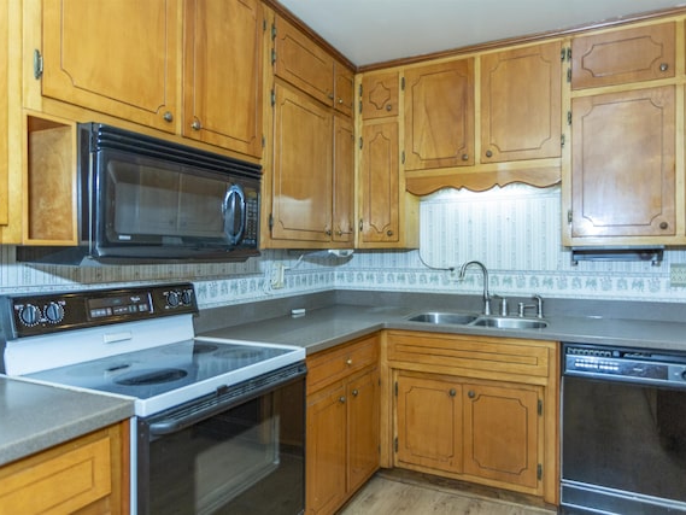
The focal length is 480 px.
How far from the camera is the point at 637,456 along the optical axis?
203 centimetres

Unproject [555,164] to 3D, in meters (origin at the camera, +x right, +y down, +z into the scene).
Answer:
(1.08, -0.47, 2.45)

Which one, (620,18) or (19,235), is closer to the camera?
(19,235)

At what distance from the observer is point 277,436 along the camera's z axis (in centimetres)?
171

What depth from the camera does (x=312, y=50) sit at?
2.47 metres

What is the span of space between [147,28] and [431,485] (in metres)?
2.42

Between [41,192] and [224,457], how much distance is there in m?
0.93

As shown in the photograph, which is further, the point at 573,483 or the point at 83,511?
the point at 573,483

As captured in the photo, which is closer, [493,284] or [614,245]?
[614,245]

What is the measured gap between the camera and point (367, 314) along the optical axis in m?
2.84

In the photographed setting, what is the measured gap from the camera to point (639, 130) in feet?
7.49

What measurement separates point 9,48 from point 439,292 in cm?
241

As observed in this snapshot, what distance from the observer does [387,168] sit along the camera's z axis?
2874 mm

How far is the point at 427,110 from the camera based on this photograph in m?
2.76

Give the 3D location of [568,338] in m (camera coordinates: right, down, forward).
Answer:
(1.01, 0.36, 2.15)

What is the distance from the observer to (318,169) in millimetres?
2524

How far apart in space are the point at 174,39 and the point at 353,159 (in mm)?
1424

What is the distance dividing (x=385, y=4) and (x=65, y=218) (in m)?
1.65

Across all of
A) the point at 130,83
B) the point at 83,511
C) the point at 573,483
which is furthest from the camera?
the point at 573,483

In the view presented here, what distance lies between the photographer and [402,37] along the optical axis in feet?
8.35

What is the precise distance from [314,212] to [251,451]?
125cm

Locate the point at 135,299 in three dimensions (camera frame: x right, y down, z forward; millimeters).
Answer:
(-756, 154, 1781)

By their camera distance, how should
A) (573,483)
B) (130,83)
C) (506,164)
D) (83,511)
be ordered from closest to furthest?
1. (83,511)
2. (130,83)
3. (573,483)
4. (506,164)
